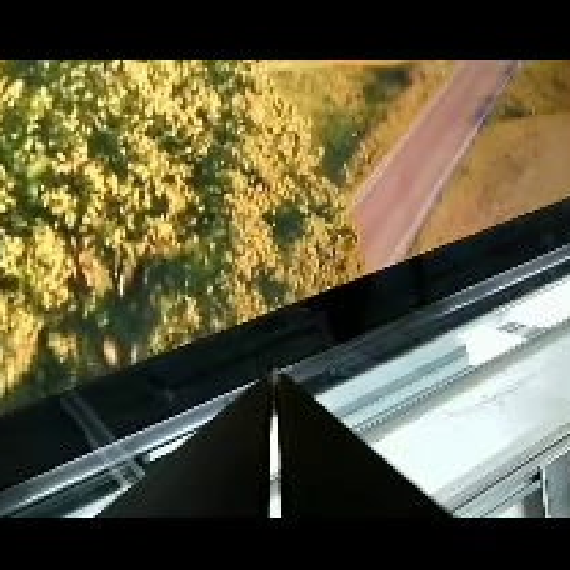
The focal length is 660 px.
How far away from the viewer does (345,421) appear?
42.4 centimetres

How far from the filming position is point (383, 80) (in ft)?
1.333

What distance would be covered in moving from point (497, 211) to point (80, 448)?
324mm

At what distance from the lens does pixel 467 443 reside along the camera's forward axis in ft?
1.567

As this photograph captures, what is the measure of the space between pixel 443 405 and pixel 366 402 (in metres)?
0.066

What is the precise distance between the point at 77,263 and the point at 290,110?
148 mm

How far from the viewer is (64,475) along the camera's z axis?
12.98 inches

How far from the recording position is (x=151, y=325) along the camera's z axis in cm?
34.4

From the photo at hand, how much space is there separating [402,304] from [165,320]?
16.9cm

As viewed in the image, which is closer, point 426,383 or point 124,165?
point 124,165

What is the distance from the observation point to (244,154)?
0.361 metres

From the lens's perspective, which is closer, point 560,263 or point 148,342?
point 148,342

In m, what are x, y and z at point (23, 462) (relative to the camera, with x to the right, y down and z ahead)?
(-0.130, 0.088, 0.318)

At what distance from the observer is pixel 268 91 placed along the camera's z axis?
1.197 ft

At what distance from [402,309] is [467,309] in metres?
0.062

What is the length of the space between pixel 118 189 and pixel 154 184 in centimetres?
1.9

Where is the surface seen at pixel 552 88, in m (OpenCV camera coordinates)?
(0.194, -0.143, 0.489)

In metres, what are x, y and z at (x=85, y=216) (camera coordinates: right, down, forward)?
(-0.098, -0.034, 0.319)

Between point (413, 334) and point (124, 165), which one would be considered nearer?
point (124, 165)

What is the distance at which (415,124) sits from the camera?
424 mm

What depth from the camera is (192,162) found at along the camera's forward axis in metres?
0.345
